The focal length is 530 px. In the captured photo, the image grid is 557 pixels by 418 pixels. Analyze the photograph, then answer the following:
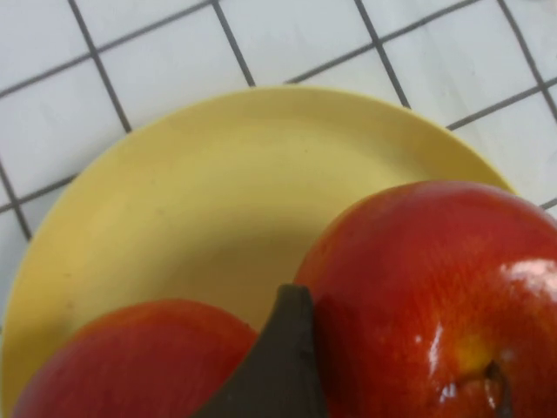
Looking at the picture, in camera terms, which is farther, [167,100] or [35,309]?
[167,100]

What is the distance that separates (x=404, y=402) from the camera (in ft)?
0.279

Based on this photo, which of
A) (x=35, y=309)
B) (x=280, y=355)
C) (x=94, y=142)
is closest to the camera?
(x=280, y=355)

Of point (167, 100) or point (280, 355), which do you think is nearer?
point (280, 355)

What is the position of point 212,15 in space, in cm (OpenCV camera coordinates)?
(-2.4, -7.9, 20.4)

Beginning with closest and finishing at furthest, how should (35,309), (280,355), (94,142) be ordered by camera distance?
1. (280,355)
2. (35,309)
3. (94,142)

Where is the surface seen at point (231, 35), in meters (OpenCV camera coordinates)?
(-0.017, -0.071, 0.204)

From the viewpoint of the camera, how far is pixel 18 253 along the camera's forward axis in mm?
199

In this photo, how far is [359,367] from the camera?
0.089 metres

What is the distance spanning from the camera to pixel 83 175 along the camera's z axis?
180mm

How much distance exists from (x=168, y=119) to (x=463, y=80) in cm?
11.1

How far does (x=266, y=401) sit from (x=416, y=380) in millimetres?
30

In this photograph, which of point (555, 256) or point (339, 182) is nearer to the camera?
point (555, 256)

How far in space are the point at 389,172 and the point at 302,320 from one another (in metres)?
0.114

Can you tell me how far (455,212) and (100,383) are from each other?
0.258 feet

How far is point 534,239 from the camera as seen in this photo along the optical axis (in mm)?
93

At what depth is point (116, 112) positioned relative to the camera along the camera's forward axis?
203mm

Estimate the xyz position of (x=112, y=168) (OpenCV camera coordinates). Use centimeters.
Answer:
(-5.6, -1.8, 18.4)

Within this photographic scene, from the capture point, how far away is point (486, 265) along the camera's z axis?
90 millimetres

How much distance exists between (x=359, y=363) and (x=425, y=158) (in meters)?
0.115

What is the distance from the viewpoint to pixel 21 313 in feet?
0.579

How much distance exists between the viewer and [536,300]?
8.9cm
